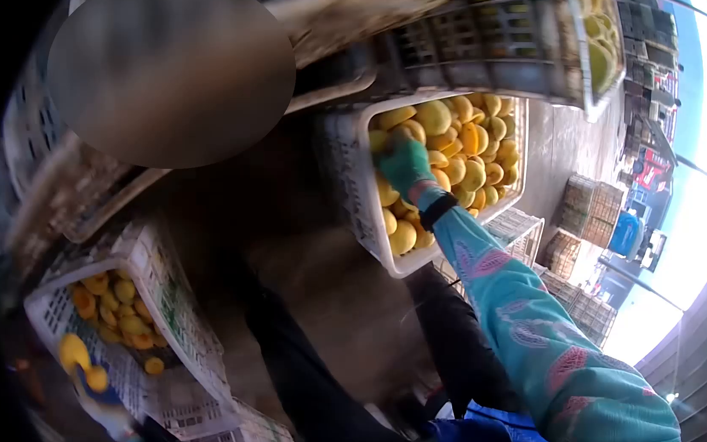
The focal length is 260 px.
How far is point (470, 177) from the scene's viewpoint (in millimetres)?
528

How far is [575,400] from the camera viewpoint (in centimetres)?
9.8

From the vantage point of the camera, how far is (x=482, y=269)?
272 millimetres

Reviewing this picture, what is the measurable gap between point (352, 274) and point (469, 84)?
68.8 centimetres

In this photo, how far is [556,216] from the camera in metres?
1.661

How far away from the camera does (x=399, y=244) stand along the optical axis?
523mm

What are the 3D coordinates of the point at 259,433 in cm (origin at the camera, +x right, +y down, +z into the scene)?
(-40.7, 82.1, 72.8)

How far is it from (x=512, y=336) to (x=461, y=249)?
128 mm

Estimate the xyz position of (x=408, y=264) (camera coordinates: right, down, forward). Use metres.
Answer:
(0.122, 0.097, 0.569)

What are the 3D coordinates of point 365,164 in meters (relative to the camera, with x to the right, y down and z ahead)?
(0.018, -0.088, 0.404)

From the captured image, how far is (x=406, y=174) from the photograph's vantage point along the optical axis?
0.372m

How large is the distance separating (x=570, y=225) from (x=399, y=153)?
2.270 metres

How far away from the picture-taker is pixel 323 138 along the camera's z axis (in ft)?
1.812

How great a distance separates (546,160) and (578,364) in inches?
69.76

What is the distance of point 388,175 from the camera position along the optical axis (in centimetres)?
39.9

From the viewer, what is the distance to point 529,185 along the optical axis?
57.29 inches
